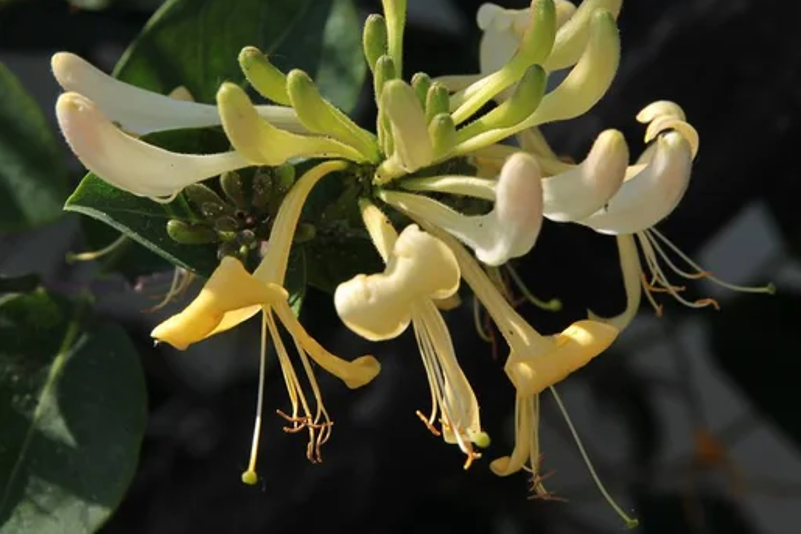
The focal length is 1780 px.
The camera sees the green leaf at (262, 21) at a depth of 25 centimetres.
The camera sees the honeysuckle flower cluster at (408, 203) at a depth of 21 centimetres.
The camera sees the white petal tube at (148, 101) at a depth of 22 centimetres.
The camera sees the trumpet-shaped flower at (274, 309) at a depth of 20 centimetres.
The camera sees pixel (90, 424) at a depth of 24 centimetres.
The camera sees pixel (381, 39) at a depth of 22 centimetres.
